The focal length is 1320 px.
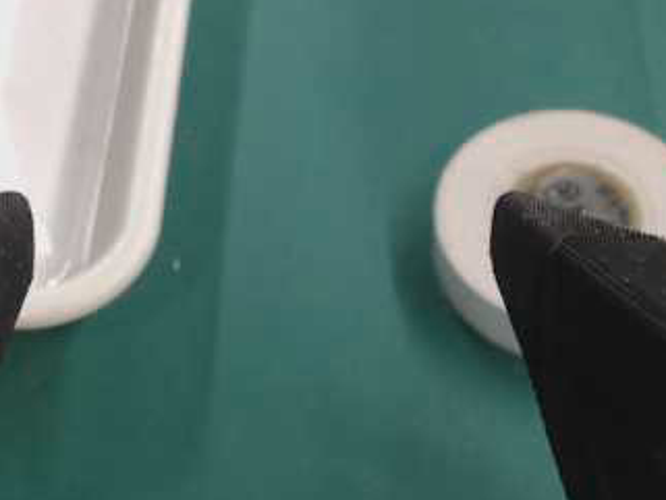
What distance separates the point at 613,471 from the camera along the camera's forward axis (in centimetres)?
13.6

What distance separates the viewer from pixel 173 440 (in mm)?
353

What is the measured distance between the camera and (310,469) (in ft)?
1.141

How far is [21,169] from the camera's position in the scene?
40.4 cm

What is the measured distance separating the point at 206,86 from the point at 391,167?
0.068 m

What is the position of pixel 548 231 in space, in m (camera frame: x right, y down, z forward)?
(0.023, -0.002, 0.143)

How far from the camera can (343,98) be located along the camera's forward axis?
0.420m

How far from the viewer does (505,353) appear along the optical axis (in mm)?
367

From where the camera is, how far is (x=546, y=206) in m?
0.152

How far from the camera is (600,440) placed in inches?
5.45

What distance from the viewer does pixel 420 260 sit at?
385 millimetres

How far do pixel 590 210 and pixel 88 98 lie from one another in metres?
0.161

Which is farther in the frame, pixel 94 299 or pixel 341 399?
pixel 341 399

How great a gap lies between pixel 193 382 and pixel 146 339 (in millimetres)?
20

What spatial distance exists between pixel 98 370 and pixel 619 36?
0.660ft

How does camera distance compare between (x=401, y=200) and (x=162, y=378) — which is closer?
(x=162, y=378)

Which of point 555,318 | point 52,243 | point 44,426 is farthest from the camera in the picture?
point 52,243

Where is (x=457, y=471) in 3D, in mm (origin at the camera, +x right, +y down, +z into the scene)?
(32, 57, 347)

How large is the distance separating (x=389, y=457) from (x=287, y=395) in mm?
32

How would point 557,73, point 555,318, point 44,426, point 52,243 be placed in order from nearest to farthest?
point 555,318
point 44,426
point 52,243
point 557,73

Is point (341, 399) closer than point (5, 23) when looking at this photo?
Yes

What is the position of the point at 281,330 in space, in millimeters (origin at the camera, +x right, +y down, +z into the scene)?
(-15, 23, 372)

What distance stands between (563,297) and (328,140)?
0.277 m
